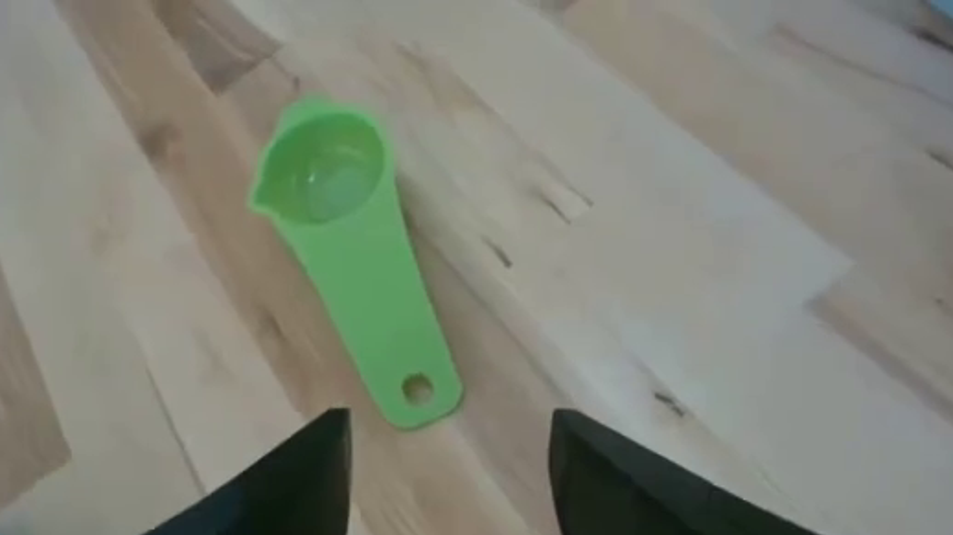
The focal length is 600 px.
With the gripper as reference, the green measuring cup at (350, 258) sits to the left.
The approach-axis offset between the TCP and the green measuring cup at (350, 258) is 11.1 centimeters.
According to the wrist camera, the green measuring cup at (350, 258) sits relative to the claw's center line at 0.7 centimeters up.
